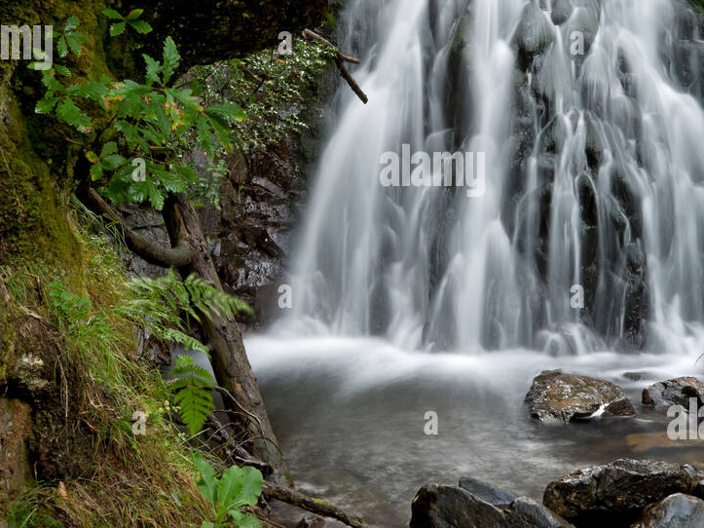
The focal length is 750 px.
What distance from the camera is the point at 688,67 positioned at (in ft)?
35.6

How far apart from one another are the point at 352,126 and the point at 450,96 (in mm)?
1563

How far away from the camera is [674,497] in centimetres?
478

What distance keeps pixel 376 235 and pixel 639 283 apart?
3.74 m

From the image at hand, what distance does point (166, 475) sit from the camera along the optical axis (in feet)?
10.5

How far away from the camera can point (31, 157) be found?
317cm

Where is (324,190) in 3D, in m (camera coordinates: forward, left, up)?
(11.39, 0.39, 1.12)

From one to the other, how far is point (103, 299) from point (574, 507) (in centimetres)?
348

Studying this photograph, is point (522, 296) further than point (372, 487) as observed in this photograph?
Yes

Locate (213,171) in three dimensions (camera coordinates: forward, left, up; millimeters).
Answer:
(8387, 1487, 1015)

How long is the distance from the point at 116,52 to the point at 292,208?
25.6 feet

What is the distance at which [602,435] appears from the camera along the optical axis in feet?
23.0

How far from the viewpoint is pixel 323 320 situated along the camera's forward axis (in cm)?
1085

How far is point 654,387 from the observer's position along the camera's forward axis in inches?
312

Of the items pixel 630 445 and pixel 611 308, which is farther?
pixel 611 308

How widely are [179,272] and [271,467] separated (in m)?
1.43

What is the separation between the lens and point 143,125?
3227 millimetres

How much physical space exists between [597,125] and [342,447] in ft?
20.2

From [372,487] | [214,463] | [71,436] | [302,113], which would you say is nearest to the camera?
[71,436]

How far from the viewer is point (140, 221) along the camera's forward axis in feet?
32.1

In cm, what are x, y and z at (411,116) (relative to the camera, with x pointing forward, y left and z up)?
(1129, -91, 224)

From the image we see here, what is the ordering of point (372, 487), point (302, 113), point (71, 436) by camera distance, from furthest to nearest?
point (302, 113) > point (372, 487) > point (71, 436)

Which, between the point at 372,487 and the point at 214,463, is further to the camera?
the point at 372,487
